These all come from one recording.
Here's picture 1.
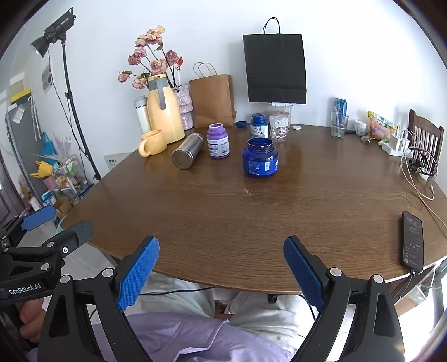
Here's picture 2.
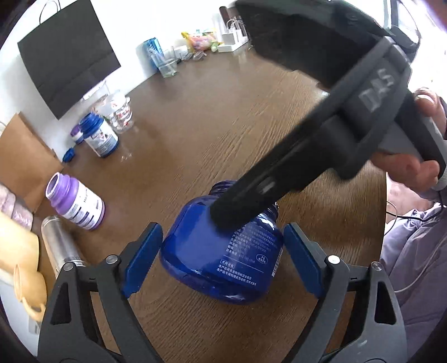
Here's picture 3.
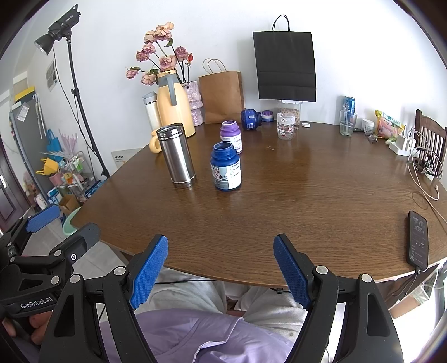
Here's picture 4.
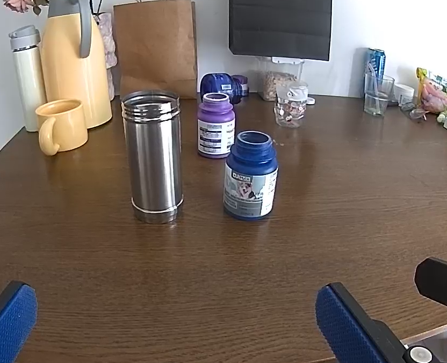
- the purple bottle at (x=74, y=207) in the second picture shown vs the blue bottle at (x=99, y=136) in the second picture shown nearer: The purple bottle.
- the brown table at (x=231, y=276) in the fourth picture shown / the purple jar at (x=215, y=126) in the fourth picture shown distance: 267 mm.
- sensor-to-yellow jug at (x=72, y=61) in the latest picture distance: 561 mm.
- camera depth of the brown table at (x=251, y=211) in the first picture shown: 324 mm.
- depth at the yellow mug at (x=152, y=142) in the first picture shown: 588 mm.
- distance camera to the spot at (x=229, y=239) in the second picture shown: 94 mm.
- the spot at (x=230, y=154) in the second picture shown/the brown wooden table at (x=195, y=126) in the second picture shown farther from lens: The brown wooden table at (x=195, y=126) in the second picture shown.
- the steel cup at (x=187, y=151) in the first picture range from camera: 458 mm.
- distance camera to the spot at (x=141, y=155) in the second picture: 289 mm.
